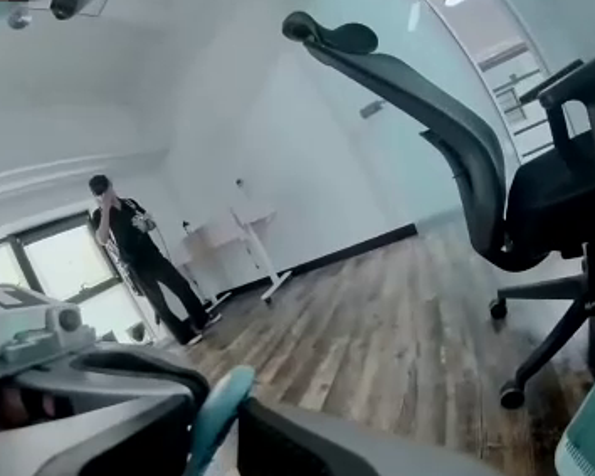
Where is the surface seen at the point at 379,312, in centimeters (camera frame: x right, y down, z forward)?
(40.9, 34.8, 123.9)

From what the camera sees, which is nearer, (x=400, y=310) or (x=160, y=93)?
(x=400, y=310)

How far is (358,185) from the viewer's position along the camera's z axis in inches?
86.50

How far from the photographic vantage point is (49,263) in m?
1.803

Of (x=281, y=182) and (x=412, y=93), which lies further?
(x=281, y=182)

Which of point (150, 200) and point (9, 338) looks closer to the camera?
point (9, 338)

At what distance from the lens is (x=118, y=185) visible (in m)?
2.537

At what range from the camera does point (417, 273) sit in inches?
56.57

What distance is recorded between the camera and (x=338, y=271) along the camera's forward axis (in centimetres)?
222.0

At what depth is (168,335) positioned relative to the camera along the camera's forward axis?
243.3cm

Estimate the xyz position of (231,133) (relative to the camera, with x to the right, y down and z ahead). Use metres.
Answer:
(-0.630, -1.086, 2.495)

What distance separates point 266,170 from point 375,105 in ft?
3.663

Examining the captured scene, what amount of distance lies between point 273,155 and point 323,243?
948 mm

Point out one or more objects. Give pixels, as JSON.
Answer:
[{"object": "handle", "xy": [214, 434]}]

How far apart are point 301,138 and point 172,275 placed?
1728 millimetres

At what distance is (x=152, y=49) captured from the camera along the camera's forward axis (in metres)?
2.524

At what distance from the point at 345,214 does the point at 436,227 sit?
0.743 m

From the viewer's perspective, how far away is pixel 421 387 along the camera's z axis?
67.5cm
